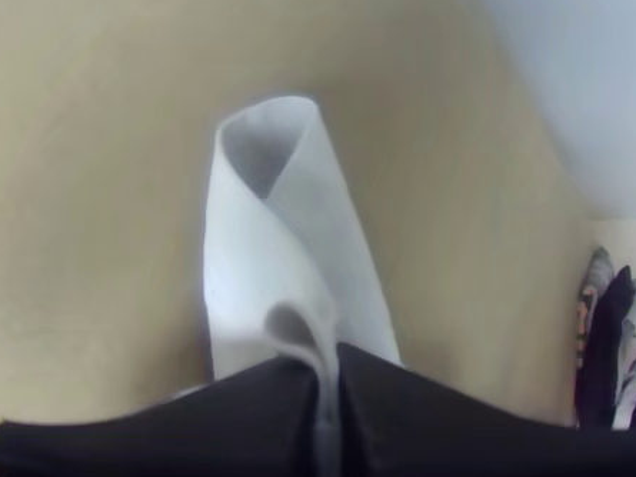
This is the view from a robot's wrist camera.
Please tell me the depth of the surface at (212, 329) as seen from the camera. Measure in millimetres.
144 mm
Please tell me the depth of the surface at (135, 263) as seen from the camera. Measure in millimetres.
136 mm
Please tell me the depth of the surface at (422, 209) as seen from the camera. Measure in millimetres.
260 mm
